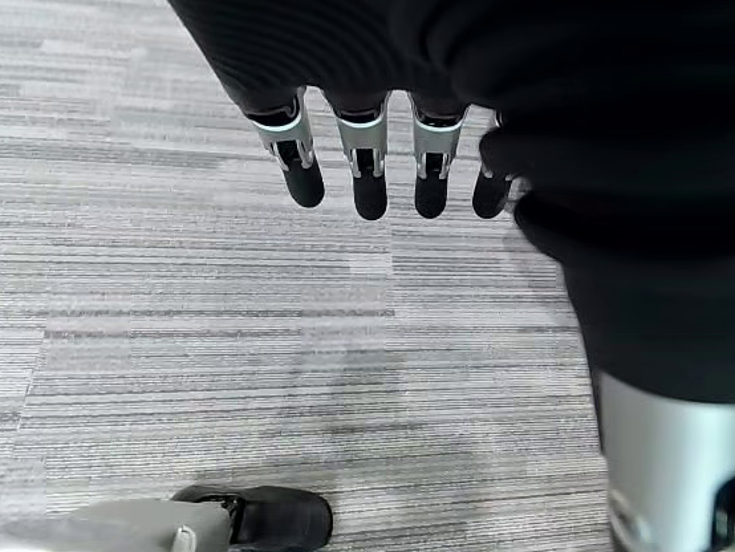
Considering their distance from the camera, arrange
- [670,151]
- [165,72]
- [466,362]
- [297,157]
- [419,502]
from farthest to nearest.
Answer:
[165,72], [466,362], [419,502], [297,157], [670,151]

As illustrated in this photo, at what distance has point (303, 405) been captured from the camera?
55.9cm

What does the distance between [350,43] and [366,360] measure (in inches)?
21.14

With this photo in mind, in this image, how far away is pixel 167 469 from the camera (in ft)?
1.692

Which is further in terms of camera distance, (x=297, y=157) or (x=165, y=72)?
(x=165, y=72)

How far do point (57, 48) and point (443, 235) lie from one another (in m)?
0.747

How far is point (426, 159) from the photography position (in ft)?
0.565

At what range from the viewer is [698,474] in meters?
0.063

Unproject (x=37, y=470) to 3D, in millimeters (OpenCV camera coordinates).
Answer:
(-384, 228, 503)

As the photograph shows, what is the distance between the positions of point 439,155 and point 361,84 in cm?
8.1

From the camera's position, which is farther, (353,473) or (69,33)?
(69,33)

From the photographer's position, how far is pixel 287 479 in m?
0.522

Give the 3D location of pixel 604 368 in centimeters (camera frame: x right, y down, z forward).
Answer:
(4.1, 1.6, 6.9)

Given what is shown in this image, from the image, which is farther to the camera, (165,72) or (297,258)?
(165,72)

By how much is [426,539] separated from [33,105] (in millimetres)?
884

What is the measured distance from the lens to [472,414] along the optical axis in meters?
0.574

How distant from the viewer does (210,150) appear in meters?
0.712

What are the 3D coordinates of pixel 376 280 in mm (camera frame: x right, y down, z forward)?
(14, 8, 644)

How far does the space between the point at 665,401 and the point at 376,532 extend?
53.7 cm

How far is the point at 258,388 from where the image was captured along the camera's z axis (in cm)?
56.3

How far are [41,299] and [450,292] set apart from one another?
56.8 centimetres

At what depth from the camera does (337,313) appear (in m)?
0.616

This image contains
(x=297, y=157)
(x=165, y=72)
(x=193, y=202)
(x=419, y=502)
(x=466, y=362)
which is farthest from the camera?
(x=165, y=72)
